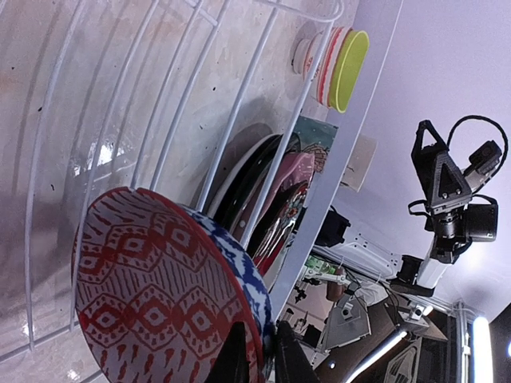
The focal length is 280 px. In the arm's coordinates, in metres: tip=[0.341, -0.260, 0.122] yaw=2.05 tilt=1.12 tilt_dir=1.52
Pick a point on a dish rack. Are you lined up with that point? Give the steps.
Dish rack: pixel (203, 20)
Where the gripper would land, going straight down: (77, 213)
Gap right in the image ≈ 0.133 m
Gap up in the image ≈ 0.046 m
Image right, in the arm's axes = (cos(yaw), sin(yaw)) = (cos(2.05), sin(2.05)) = (-0.461, 0.887)
Image up, in the arm's axes = (-sin(yaw), cos(yaw)) = (-0.887, -0.461)
Move = gap right × image right + gap up × image up = 0.133 × (-0.461, 0.887) + 0.046 × (-0.887, -0.461) = (-0.102, 0.097) m
Target = tip + move = (0.341, -0.260) + (-0.102, 0.097) = (0.239, -0.163) m
Distance to move = √((-0.102)² + 0.097²) = 0.141 m
Lined up (within 0.02 m)? 0.141 ≥ 0.02, so no
